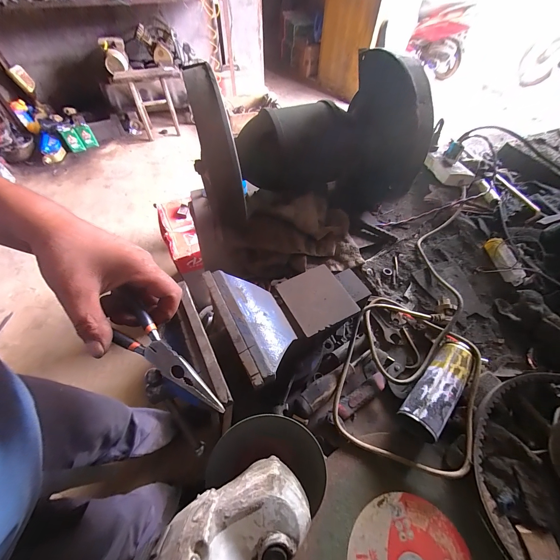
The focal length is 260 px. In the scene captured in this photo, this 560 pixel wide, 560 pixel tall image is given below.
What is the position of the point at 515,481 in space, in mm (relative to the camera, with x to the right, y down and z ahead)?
(306, 261, 332)

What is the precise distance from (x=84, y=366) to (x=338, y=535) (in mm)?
1387

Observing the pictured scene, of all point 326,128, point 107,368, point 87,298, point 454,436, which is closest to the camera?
point 87,298

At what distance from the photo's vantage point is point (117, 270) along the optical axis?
23.9cm

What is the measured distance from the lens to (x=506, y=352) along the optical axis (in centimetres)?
44.0

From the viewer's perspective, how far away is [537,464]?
338 millimetres

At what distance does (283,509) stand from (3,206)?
0.340 m

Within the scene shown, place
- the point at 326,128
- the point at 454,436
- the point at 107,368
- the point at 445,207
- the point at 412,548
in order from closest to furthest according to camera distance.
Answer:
1. the point at 412,548
2. the point at 454,436
3. the point at 326,128
4. the point at 445,207
5. the point at 107,368

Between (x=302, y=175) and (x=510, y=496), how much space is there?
653 millimetres

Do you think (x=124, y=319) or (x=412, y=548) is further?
(x=412, y=548)

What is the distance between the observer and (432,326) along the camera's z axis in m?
0.444

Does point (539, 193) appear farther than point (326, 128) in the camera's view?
Yes

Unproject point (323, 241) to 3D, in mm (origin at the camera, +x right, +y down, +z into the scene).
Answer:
(89, -80, 526)

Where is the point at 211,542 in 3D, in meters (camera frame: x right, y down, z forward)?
(-0.040, 0.156, 0.152)

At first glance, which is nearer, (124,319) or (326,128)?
(124,319)

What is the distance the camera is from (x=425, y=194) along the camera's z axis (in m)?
0.677

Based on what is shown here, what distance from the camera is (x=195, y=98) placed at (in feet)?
1.143

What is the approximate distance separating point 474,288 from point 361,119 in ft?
1.306

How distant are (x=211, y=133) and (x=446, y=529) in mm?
599

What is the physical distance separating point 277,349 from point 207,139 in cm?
33.1

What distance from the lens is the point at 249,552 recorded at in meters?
0.160

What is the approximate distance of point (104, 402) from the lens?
66.2 centimetres

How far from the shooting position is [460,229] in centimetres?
59.3
